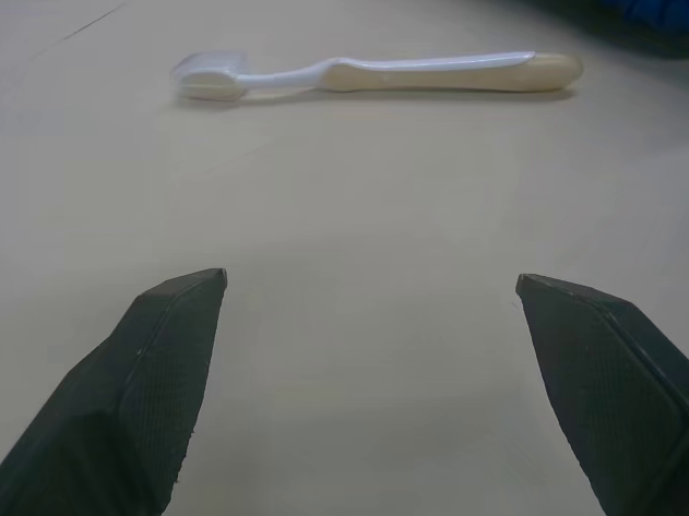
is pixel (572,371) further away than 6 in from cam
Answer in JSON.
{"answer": false}
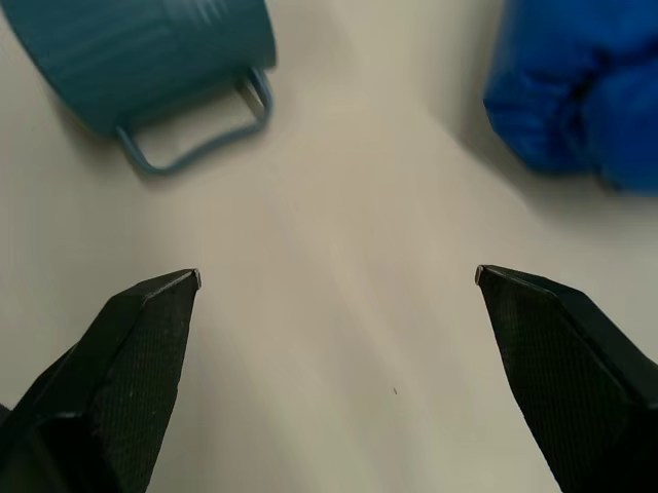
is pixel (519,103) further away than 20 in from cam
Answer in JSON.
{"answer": false}
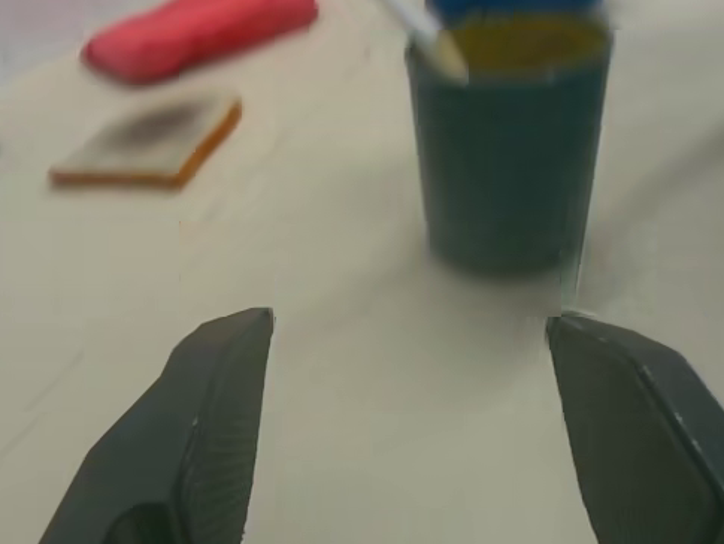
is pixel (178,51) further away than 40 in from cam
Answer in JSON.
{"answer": false}
